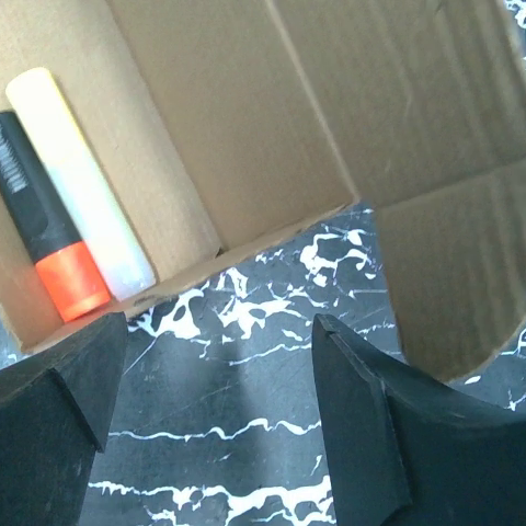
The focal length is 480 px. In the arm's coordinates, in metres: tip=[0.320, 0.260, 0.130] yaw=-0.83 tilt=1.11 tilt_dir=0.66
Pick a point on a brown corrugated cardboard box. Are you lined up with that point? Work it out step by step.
Brown corrugated cardboard box: at (341, 137)
Spot straight below the gripper: (190, 346)
Gap right in the picture ~ 0.023 m
Gap up in the picture ~ 0.039 m
Picture right, in the arm's axes = (cos(yaw), sin(yaw)) = (cos(-0.83), sin(-0.83)) = (0.675, -0.738)
Picture up, in the arm's axes = (-sin(yaw), cos(yaw)) = (0.738, 0.675)
Move = gap right * picture right + gap up * picture up = 0.023 * (0.675, -0.738) + 0.039 * (0.738, 0.675) = (0.044, 0.009) m
New position = tip + move = (0.320, 0.260) + (0.044, 0.009) = (0.364, 0.269) m
Length of the move = sqrt(0.044**2 + 0.009**2) = 0.045 m
Lined up (within 0.02 m)? 0.045 >= 0.02, so no
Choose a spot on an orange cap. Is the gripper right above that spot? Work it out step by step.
Orange cap: at (67, 269)
Spot straight below the gripper: (190, 346)
Gap right in the picture ~ -0.062 m
Gap up in the picture ~ 0.035 m
Picture right, in the arm's axes = (cos(yaw), sin(yaw)) = (cos(-0.83), sin(-0.83)) = (0.675, -0.738)
Picture up, in the arm's axes = (-sin(yaw), cos(yaw)) = (0.738, 0.675)
Move = gap right * picture right + gap up * picture up = -0.062 * (0.675, -0.738) + 0.035 * (0.738, 0.675) = (-0.016, 0.069) m
New position = tip + move = (0.320, 0.260) + (-0.016, 0.069) = (0.304, 0.329) m
Length of the move = sqrt((-0.016)**2 + 0.069**2) = 0.071 m
Lined up (within 0.02 m)? 0.071 >= 0.02, so no
